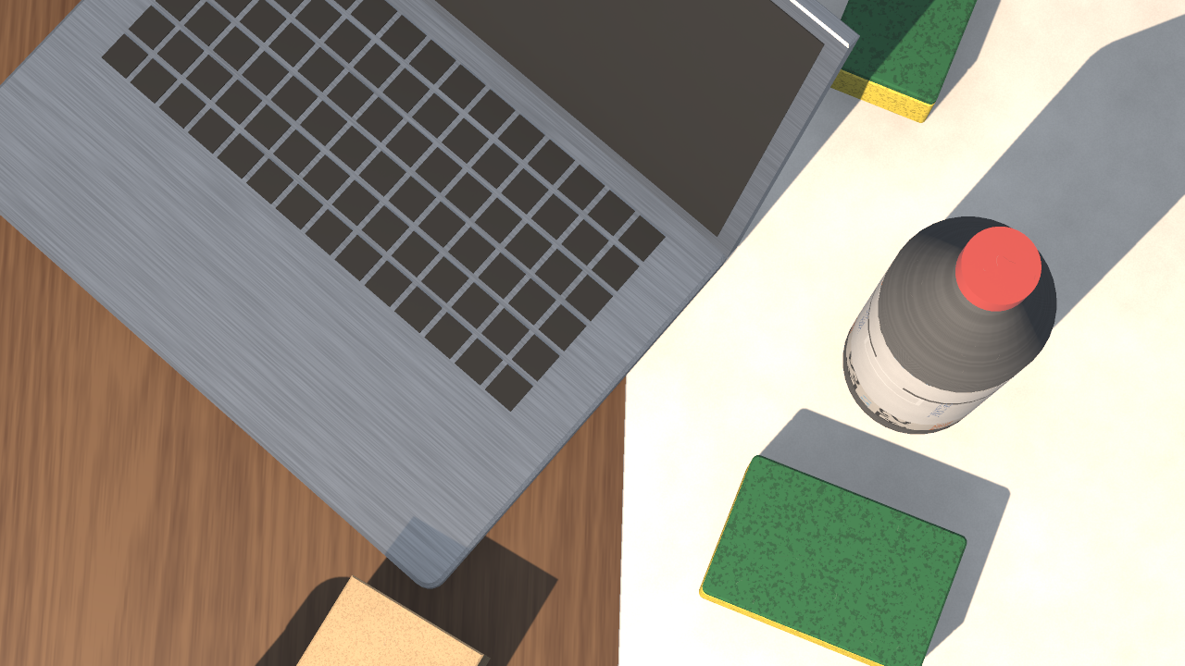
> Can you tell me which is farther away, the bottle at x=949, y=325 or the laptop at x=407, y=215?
laptop
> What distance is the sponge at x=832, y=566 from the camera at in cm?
93.9
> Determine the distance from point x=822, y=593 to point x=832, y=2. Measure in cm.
29.4
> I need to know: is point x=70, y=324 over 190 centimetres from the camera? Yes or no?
no
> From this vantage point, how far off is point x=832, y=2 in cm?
102.8
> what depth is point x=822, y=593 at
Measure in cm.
93.7
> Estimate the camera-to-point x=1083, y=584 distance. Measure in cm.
97.7
